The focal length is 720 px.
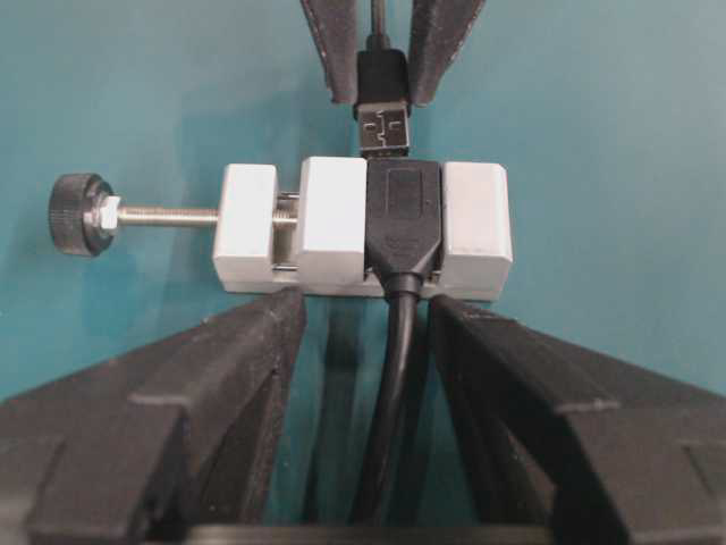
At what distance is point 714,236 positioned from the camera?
0.176 m

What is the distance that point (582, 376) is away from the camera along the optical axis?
3.52 inches

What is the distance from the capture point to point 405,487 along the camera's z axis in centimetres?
14.7

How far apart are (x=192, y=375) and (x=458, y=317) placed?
0.059 m

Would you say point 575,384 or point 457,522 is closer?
point 575,384

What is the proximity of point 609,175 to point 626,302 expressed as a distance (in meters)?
0.036

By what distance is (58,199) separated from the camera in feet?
0.497

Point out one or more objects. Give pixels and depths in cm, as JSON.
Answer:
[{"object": "white block", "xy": [471, 227], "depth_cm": 14.6}]

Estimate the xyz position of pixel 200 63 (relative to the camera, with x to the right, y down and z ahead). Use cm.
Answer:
(-4.1, -5.7, 20.1)

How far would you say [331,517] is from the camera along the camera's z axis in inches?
5.70

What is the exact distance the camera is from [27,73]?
198 mm

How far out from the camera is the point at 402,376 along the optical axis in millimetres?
141

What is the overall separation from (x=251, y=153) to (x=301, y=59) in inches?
1.36

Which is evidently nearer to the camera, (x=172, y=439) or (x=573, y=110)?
(x=172, y=439)

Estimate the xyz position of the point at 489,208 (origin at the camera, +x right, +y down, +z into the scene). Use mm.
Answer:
(29, -12, 148)

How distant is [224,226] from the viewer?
0.153m

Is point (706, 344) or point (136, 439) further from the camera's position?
point (706, 344)

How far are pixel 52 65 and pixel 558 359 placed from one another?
0.543 ft
